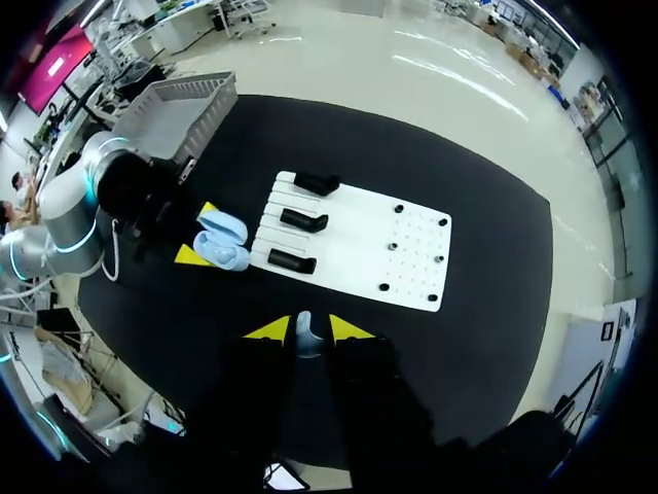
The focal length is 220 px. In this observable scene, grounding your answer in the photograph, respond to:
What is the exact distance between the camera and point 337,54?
38.3 cm

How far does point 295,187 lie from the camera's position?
0.328 meters

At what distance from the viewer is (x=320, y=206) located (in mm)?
320

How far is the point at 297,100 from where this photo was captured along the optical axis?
1.260ft

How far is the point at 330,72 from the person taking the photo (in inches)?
15.92

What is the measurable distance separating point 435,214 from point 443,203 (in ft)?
0.104

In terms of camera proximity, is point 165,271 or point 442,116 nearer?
point 165,271

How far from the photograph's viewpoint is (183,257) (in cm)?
17.4

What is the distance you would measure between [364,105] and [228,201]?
323 millimetres

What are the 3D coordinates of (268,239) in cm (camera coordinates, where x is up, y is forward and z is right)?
(0.2, 31.1, -7.0)

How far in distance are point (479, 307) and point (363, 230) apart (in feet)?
0.795

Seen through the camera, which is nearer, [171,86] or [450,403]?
[450,403]

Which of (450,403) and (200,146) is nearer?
(450,403)

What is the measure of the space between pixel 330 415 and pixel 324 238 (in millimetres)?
272

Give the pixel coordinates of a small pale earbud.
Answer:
[305, 325]

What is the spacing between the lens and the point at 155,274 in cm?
30.5

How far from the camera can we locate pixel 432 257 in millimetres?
297

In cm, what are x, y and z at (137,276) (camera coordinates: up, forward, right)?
(-6.8, 30.5, -34.0)
